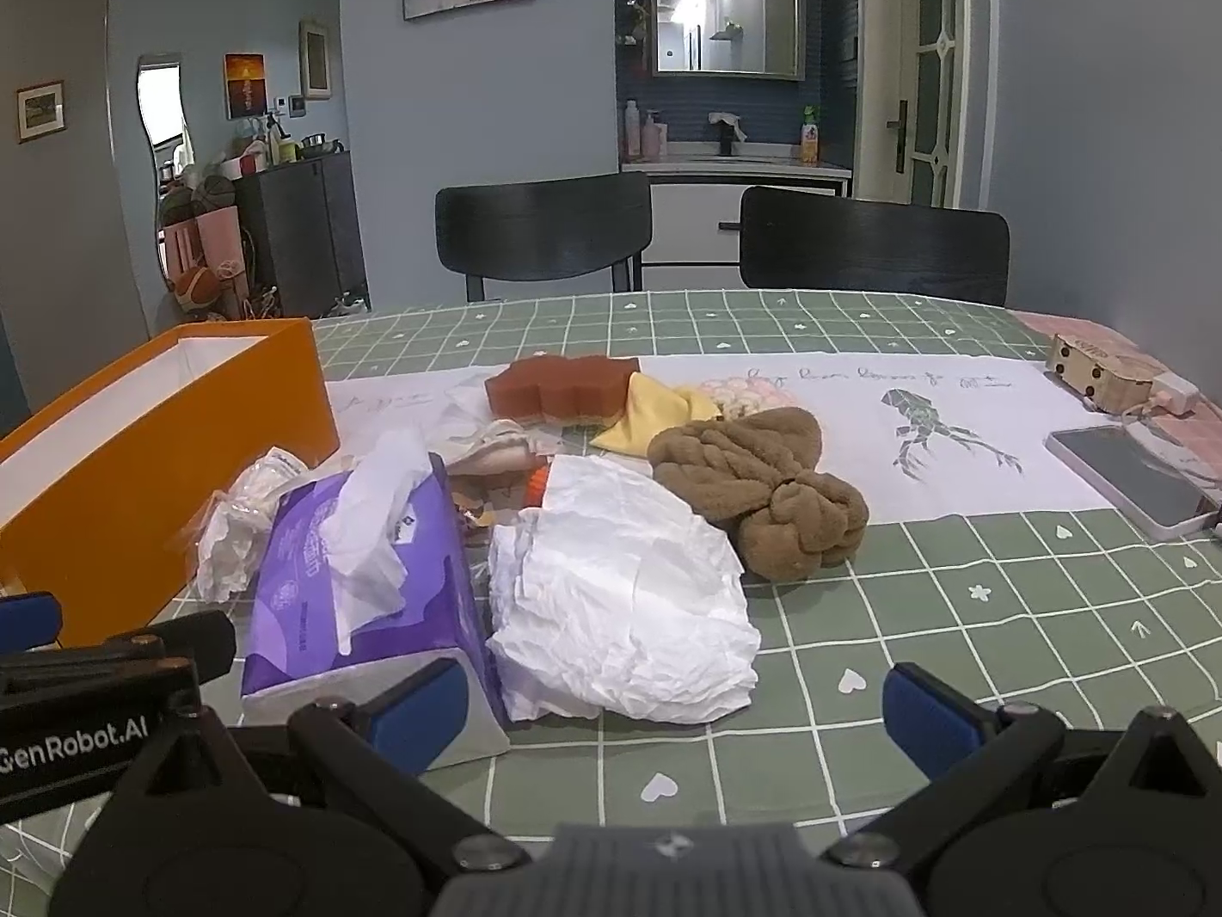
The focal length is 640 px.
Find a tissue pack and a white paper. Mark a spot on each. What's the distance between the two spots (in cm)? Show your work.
Tissue pack: at (293, 664), depth: about 20.0 cm
White paper: at (618, 599), depth: about 27.7 cm
Gap across the image: about 11.6 cm
Depth gap = 27.7 - 20.0 = 7.7 cm
Total distance = sqrt(gap across the image^2 + depth gap^2) = sqrt(11.6^2 + 7.7^2) = 13.9 cm
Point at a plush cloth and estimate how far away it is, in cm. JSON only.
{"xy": [790, 520], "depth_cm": 32.3}
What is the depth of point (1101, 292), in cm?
81.9
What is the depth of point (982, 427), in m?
0.50
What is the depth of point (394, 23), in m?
1.44
